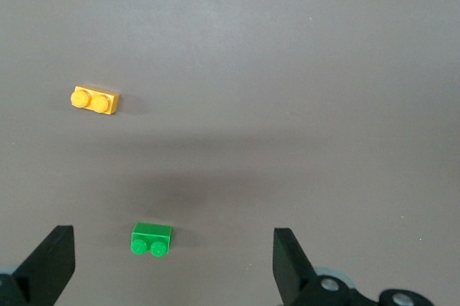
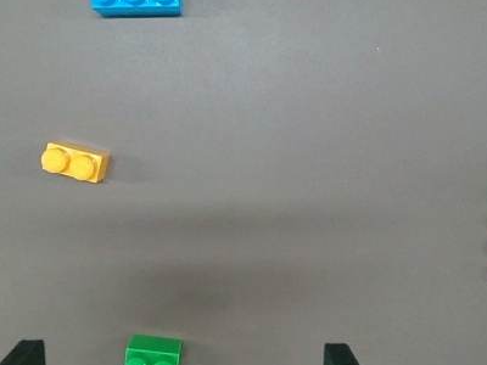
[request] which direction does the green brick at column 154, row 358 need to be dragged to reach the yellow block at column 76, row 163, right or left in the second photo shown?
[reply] Left
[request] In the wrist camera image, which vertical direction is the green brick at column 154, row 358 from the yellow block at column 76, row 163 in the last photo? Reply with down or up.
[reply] Down
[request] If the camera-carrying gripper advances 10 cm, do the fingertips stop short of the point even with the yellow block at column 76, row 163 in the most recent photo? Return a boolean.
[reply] True
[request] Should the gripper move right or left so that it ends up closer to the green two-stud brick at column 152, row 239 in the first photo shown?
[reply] Left
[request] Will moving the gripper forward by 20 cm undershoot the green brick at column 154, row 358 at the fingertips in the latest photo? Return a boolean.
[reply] True
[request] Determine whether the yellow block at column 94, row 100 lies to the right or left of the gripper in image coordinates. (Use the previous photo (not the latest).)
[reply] Left
